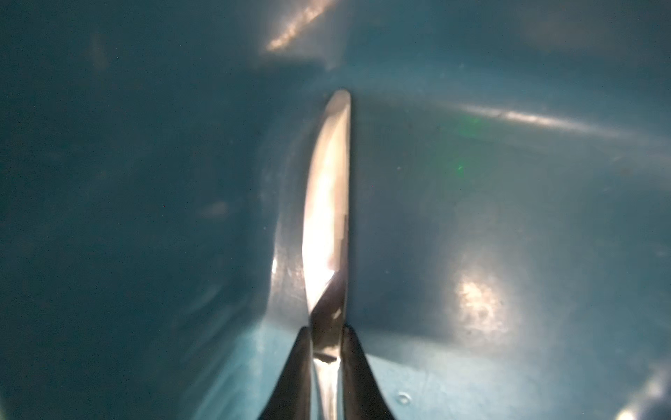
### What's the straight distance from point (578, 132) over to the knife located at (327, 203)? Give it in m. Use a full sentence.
A string stretched from point (578, 132) to the knife located at (327, 203) would measure 0.069 m.

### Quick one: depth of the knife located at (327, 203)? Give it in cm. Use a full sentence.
Measured from the camera, the knife located at (327, 203) is 7.8 cm away.

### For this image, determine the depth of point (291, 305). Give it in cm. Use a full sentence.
Along the camera's viewing axis, point (291, 305) is 9.6 cm out.

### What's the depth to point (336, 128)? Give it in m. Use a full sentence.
The depth of point (336, 128) is 0.070 m.

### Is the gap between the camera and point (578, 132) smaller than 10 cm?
Yep

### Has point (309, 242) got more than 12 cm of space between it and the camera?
Nope

